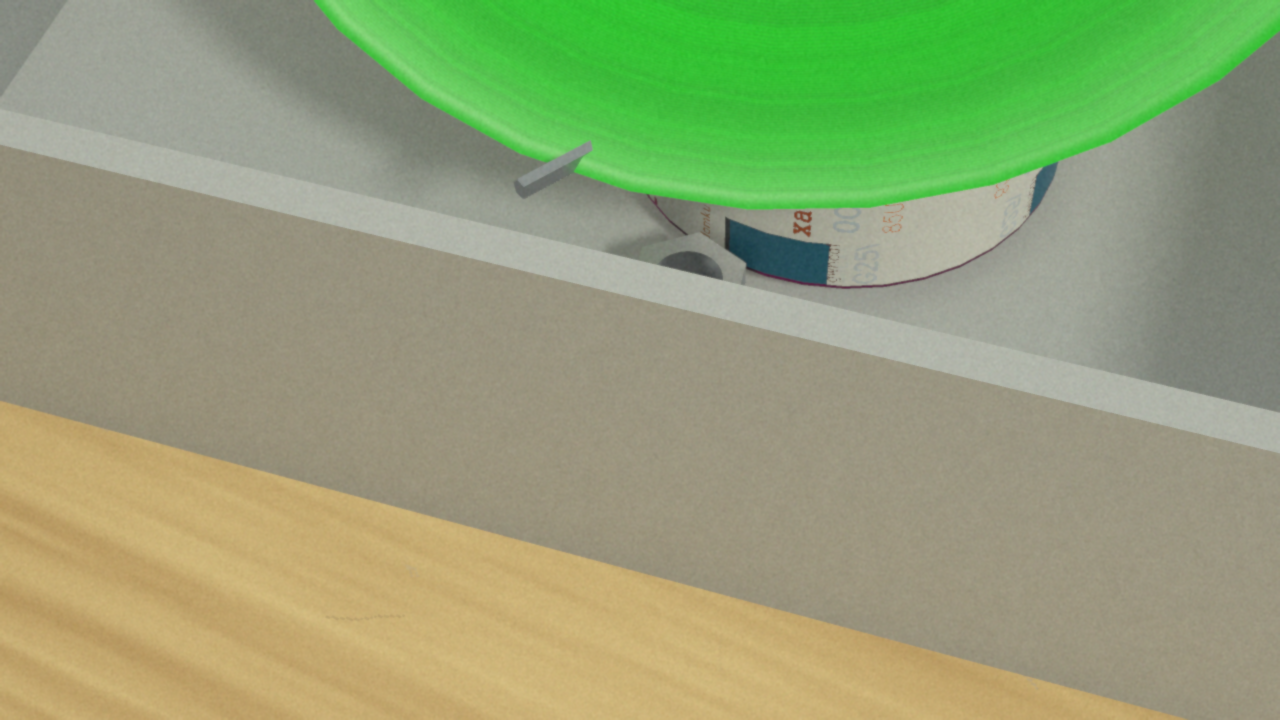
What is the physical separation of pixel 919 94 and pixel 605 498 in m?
0.087

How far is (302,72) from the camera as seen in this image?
431mm

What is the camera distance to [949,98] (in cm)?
36.0

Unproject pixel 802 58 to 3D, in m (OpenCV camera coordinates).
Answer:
(0.028, -0.053, 0.372)

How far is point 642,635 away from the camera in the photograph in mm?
355

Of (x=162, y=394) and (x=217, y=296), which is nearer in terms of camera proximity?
(x=217, y=296)

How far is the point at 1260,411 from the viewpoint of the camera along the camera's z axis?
28.8cm

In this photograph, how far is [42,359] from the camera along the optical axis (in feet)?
1.213

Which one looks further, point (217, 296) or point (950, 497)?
point (217, 296)

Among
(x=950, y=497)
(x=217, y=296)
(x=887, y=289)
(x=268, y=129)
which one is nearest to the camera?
(x=950, y=497)

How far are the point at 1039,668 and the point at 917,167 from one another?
8.4 cm

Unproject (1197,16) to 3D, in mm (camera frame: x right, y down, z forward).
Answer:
(93, -57, 354)

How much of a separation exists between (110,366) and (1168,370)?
7.32 inches

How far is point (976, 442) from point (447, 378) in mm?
84

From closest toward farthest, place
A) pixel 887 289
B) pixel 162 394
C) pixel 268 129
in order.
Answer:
pixel 162 394, pixel 887 289, pixel 268 129

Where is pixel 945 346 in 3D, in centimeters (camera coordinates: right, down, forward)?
(4.2, -0.2, 29.6)

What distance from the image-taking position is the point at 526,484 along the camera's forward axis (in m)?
0.351

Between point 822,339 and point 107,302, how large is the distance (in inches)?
4.87

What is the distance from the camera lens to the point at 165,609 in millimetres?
360

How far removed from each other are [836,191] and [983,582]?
2.72 inches

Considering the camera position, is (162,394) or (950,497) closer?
(950,497)

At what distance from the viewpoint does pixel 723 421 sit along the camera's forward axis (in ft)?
1.047

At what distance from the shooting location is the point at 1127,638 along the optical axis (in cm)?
33.1
